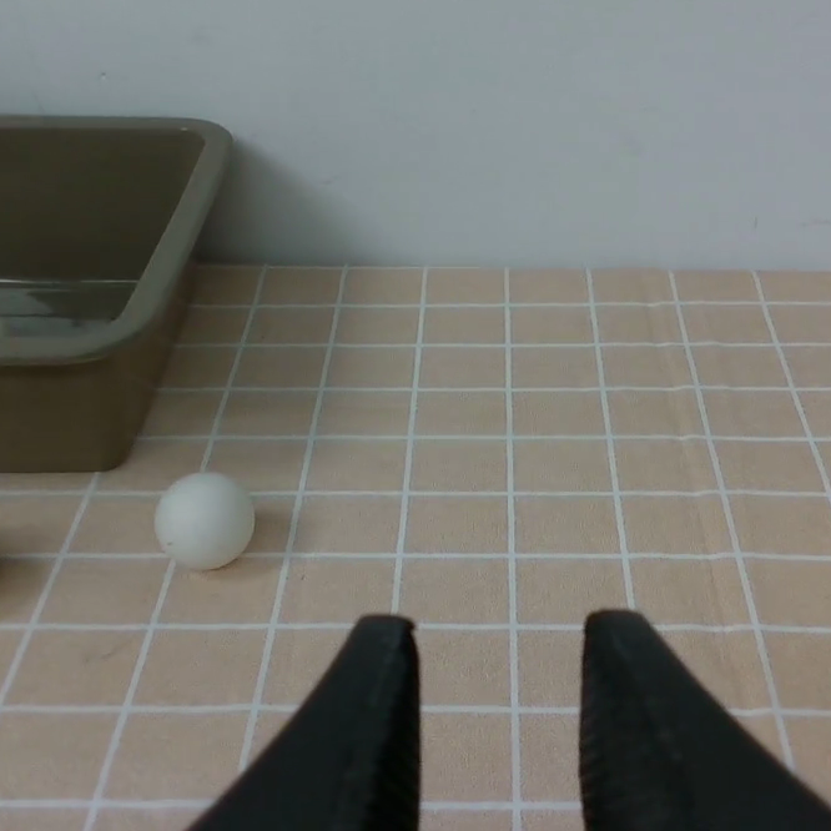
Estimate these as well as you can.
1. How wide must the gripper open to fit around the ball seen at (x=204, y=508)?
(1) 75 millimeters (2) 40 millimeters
2
